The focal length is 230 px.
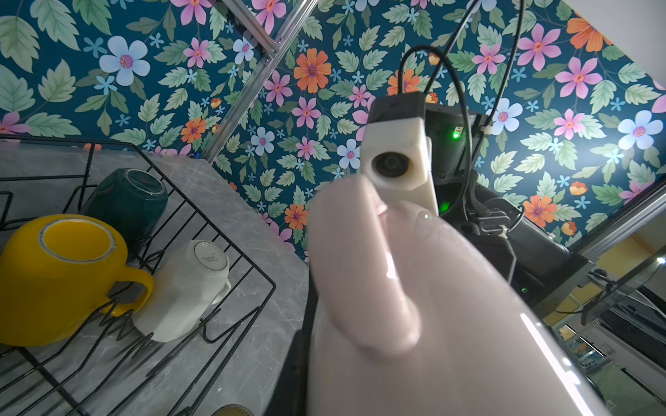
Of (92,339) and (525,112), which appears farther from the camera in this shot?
(525,112)

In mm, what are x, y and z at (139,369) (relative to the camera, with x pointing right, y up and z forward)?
(-223, -183, 283)

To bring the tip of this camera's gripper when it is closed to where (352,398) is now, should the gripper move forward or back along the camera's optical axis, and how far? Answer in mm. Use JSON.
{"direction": "back", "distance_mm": 43}

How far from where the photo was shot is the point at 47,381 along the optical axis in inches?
8.87

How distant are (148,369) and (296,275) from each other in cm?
42.2

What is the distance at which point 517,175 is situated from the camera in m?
0.660

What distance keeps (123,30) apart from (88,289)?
0.427m

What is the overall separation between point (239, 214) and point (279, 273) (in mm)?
216

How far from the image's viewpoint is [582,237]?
65.0 cm

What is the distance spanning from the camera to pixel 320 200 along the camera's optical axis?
0.242ft

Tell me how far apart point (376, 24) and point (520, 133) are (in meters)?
0.501

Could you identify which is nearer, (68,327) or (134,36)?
(68,327)

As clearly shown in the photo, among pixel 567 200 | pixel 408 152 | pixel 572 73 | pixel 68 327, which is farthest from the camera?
pixel 567 200

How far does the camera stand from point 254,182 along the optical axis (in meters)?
0.846

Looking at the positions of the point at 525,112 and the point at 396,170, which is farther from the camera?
the point at 525,112

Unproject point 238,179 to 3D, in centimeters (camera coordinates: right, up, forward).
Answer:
(-30.7, 10.5, 85.7)

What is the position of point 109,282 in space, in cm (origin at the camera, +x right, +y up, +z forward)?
(-22.0, -7.1, 24.1)

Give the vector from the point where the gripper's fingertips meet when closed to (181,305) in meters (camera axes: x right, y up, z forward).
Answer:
(-0.170, -0.058, 0.185)

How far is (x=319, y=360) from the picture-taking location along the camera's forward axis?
0.209 ft

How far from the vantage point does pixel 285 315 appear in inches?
21.22

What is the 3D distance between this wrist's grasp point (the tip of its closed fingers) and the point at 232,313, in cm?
40.9

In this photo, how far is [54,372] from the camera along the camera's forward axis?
232mm

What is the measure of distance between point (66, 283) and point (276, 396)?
256 mm

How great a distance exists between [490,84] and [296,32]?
587 mm

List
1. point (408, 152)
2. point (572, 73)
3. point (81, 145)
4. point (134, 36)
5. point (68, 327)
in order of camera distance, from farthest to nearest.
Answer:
point (572, 73), point (81, 145), point (134, 36), point (68, 327), point (408, 152)

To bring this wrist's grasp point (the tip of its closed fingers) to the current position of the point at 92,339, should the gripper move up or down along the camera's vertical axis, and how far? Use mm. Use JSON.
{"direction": "down", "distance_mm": 92}

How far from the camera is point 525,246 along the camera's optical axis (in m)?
0.311
